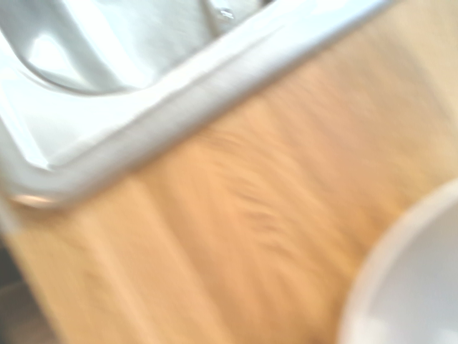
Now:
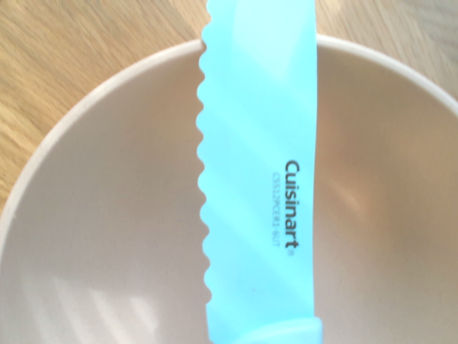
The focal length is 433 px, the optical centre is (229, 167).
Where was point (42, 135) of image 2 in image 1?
[317, 181]
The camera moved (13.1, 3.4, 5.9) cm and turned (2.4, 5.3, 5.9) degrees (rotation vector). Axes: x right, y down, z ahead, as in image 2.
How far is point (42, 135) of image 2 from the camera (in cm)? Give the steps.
Same point in image 1: (317, 181)
Lens distortion: small
Without the rotation = (317, 181) rotated by (-2.4, -5.3, -5.9) degrees = (278, 192)
Shift in x = 278 - 42 = 236 px
Pixels from centre = 278 - 229 = 49 px
Depth = (focal length * move right - pixels from centre * move ahead) / shift = (433 * 13.1 - 49 * 5.9) / 236 = (5672.3 - 289.1) / 236 = 5383.2 / 236 = 22.8 cm
